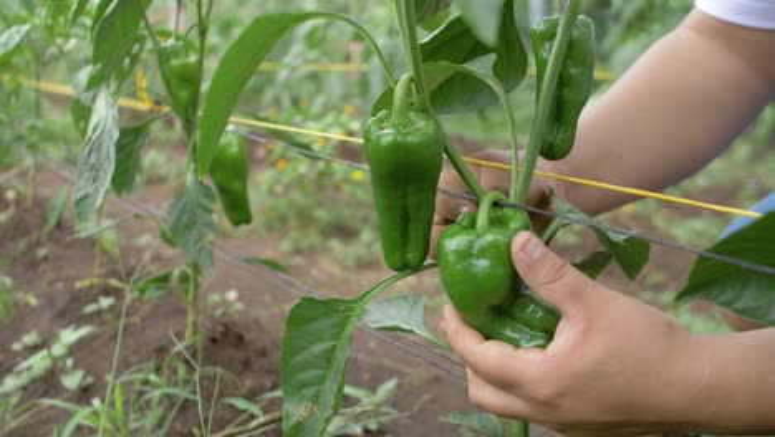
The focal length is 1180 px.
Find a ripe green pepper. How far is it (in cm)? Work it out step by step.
Pixel: (404, 177)
Endpoints: (401, 78), (406, 268)
Apparent span = sqrt((406 - 401)^2 + (268 - 78)^2) = 190 px
Real span ≈ 11.2 cm
Depth = focal length * real span / apparent span = 1180 * 11.2 / 190 = 69.6 cm
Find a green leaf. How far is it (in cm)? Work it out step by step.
Pixel: (245, 70)
Endpoints: (197, 172), (310, 12)
Apparent span = sqrt((310 - 197)^2 + (172 - 12)^2) = 196 px
Real span ≈ 11.0 cm
Depth = focal length * real span / apparent span = 1180 * 11.0 / 196 = 66.2 cm
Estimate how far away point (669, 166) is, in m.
0.913
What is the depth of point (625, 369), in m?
0.640
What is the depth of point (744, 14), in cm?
88.5
